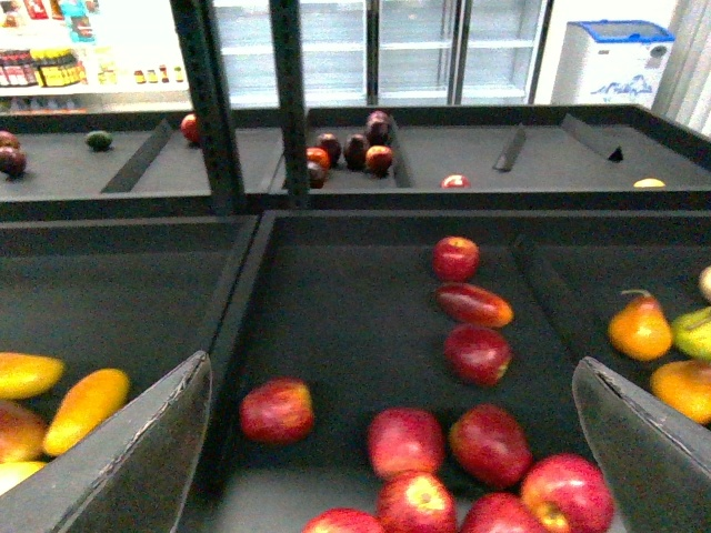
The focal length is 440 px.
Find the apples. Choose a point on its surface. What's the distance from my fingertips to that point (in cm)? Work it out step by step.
Where the fingertips would meet: at (390, 371), depth ≈ 10.0 cm
Apples: at (404, 441), depth ≈ 48.3 cm
Ahead = object depth − fingertip depth = 48.3 − 10.0 = 38.3 cm
Right of the fingertips ≈ 4.6 cm
Down from the fingertips ≈ 16.3 cm
Total distance = √(ahead² + right² + down²) = √(38.3² + 4.6² + 16.3²) = 41.9 cm
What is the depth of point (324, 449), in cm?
53.9
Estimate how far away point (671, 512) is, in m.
0.073
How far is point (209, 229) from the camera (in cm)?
90.4
